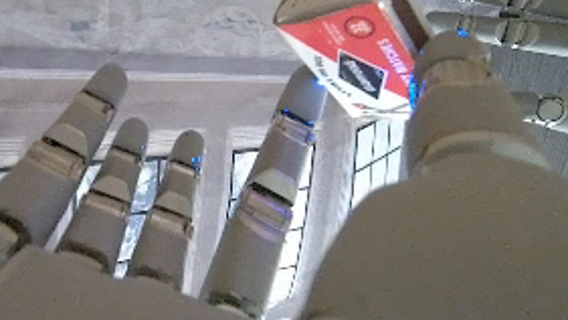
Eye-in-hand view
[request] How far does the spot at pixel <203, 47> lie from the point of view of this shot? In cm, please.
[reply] around 57.0 centimeters
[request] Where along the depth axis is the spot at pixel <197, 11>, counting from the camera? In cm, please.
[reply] around 55.4 centimeters
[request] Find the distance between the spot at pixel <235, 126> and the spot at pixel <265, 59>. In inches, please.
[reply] around 3.8 inches
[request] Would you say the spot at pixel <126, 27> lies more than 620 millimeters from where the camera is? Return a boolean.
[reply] false
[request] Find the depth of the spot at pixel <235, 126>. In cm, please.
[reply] around 63.2 centimeters
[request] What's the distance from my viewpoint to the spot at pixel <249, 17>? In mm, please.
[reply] around 615 millimeters
